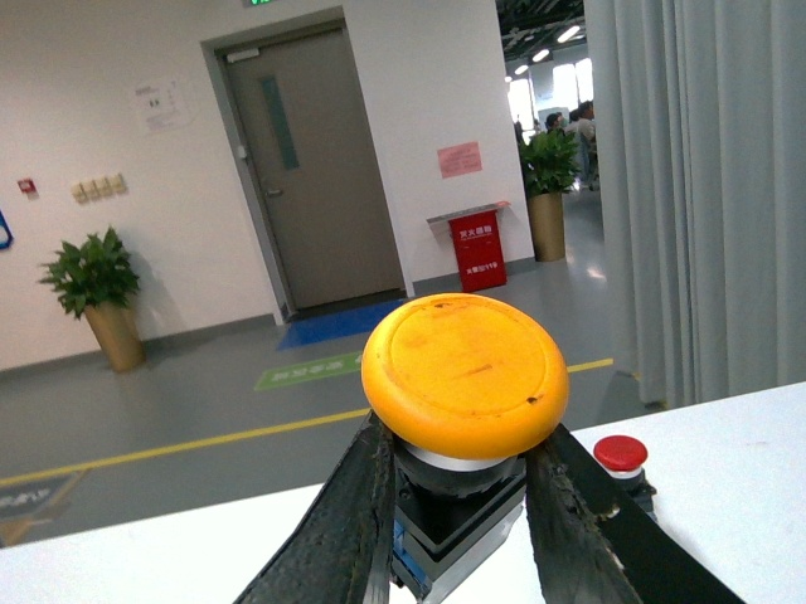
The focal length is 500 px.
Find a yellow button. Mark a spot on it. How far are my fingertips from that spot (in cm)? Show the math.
Where the fingertips would meet: pixel (442, 419), depth: about 10.0 cm
Yellow button: pixel (464, 373), depth: about 8.4 cm
Ahead = object depth - fingertip depth = 8.4 - 10.0 = -1.6 cm
Right of the fingertips: about 0.2 cm
Down from the fingertips: about -1.1 cm
Distance = sqrt(ahead^2 + right^2 + down^2) = sqrt((-1.6)^2 + 0.2^2 + (-1.1)^2) = 2.0 cm
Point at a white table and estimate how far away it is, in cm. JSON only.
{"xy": [704, 467], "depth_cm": 45.2}
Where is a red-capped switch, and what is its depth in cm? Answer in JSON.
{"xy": [622, 459], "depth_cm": 37.0}
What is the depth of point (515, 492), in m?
0.083
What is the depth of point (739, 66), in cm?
103.8
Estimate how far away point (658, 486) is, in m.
0.442
